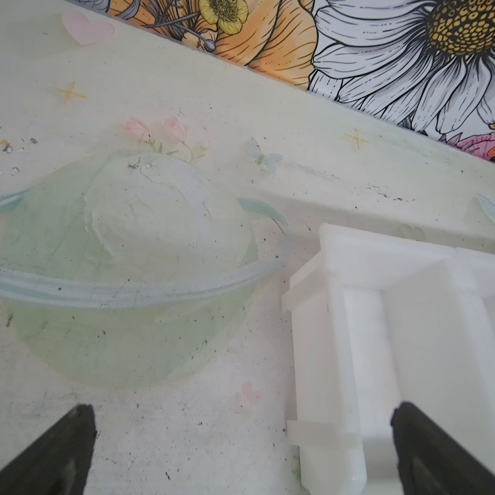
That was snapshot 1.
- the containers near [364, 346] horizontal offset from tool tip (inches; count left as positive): -4.1
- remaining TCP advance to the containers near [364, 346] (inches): 5.7
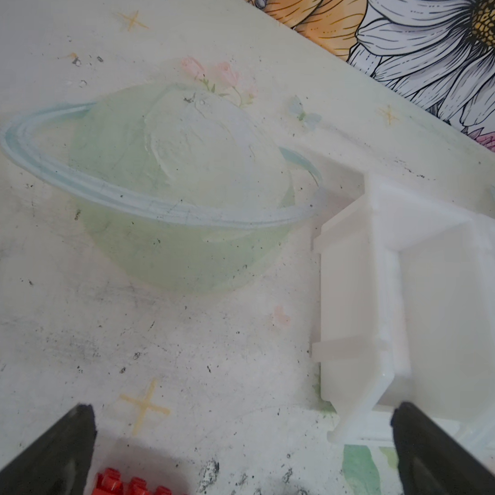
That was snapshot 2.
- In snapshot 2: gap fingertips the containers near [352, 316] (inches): 5.6
